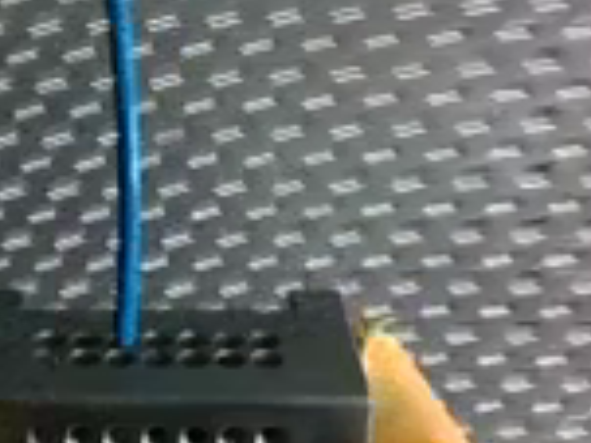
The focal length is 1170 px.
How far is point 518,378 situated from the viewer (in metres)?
0.444

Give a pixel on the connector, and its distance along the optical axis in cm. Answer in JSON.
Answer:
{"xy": [158, 390], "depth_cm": 11.6}

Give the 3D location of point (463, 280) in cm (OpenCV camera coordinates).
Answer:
(5.8, 2.1, 42.6)

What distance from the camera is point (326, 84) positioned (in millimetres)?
395

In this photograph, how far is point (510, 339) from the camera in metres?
0.435

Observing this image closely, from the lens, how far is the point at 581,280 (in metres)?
0.424

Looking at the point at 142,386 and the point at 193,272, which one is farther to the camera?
the point at 193,272

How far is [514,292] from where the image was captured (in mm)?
427

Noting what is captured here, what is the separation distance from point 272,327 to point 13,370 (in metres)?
0.028

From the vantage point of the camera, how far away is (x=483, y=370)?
1.446 ft

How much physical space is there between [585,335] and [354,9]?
0.472 ft

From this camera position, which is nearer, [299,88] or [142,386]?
[142,386]

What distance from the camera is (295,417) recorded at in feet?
0.381

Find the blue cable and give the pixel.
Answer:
[127,41]

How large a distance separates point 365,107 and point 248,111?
1.53 inches

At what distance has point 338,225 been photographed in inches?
16.44

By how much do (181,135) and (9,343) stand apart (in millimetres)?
286

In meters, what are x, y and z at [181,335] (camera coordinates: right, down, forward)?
(-0.012, 0.012, 0.124)
